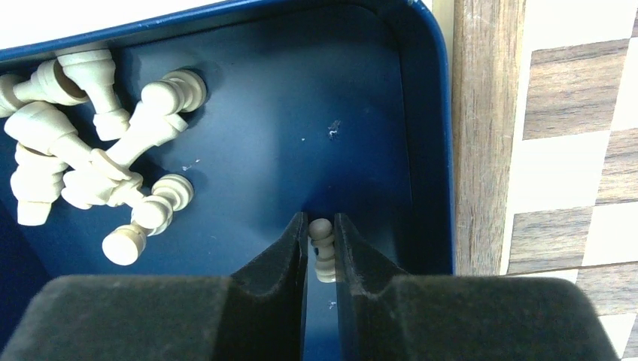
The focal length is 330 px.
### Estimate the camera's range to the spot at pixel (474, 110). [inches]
Approximately 4.3 inches.

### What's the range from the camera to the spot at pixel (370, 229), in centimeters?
Approximately 15.3 centimeters.

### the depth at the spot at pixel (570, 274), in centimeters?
Approximately 13.7 centimeters.

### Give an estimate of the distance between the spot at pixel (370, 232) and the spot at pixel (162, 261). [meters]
Approximately 0.103 meters.

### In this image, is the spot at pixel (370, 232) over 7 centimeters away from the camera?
Yes.

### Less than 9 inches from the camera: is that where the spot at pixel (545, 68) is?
Yes.

